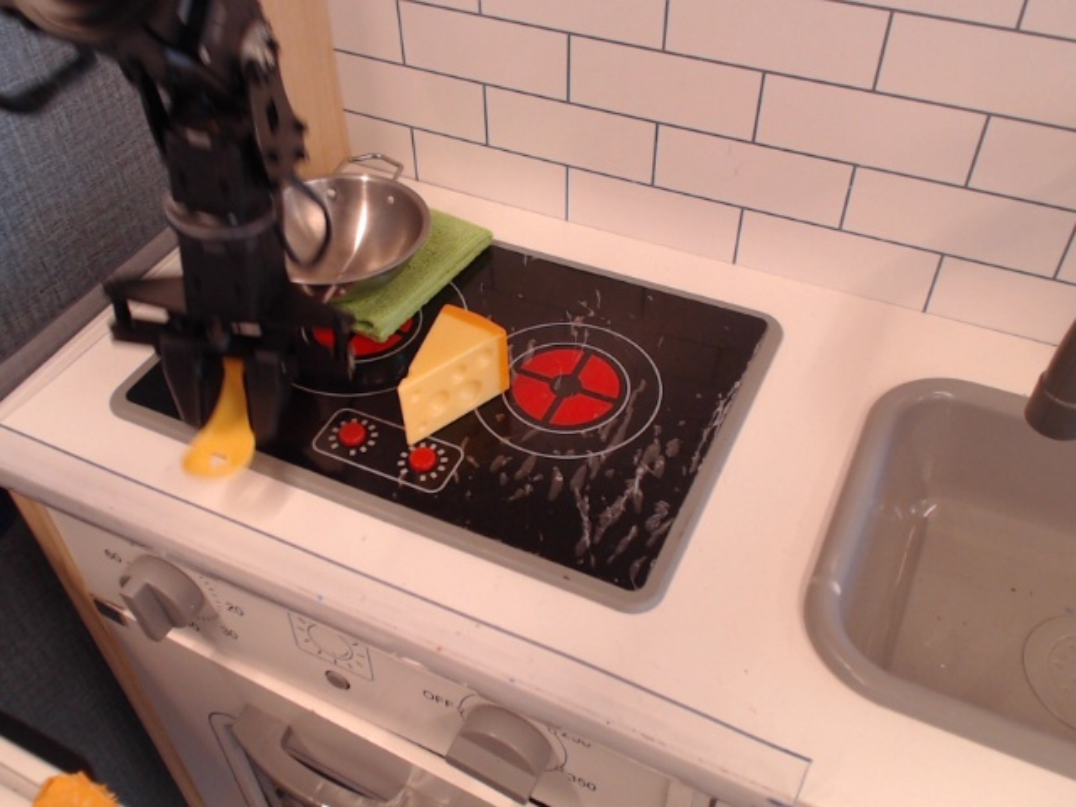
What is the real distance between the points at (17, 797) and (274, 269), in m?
0.231
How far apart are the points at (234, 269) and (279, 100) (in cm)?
6.9
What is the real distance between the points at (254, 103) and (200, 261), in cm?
7.6
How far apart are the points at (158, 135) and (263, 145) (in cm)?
4.2
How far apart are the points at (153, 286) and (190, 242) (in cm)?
4.3
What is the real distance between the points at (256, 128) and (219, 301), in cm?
8.2
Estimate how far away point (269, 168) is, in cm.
37.3
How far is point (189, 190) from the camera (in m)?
0.376
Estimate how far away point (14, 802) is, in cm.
26.3
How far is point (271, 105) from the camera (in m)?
0.360
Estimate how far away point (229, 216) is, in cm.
38.0
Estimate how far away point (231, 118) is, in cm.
37.3
